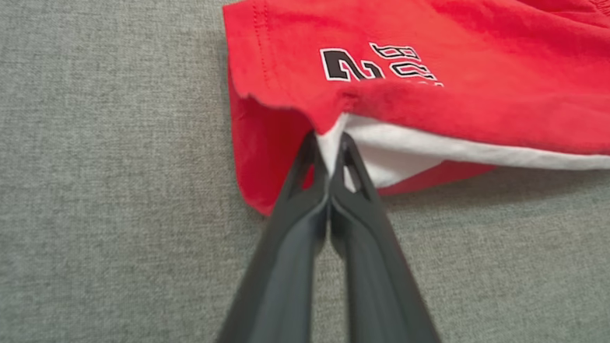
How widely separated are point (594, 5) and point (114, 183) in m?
0.332

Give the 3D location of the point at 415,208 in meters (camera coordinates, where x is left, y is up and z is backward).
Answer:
(-0.045, -0.015, -0.156)

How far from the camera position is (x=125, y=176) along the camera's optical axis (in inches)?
5.03

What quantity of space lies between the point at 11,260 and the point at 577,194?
0.759 ft

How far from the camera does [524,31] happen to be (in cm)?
22.0

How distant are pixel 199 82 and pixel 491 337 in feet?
0.484

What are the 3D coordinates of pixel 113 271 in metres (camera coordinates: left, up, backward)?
(0.056, -0.029, -0.117)

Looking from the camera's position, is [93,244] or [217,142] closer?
[93,244]

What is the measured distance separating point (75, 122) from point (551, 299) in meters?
0.195

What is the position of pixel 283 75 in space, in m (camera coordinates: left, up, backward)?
(0.008, 0.038, -0.146)

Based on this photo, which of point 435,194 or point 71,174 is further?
point 435,194

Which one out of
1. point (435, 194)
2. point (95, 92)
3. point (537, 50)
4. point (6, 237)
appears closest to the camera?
point (6, 237)

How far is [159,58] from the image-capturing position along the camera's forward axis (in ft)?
0.491

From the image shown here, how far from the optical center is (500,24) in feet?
0.719

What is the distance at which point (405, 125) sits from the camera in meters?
0.139

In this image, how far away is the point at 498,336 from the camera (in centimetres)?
14.7

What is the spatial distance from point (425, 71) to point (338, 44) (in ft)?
0.146

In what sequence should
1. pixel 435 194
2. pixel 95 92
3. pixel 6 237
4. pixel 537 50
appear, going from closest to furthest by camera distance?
1. pixel 6 237
2. pixel 95 92
3. pixel 435 194
4. pixel 537 50

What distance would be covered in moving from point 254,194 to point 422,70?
0.105m

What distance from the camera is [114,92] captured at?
0.138 meters

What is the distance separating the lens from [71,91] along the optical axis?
0.134 meters

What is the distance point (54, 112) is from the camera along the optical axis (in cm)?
12.9

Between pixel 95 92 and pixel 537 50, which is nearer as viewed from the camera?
pixel 95 92
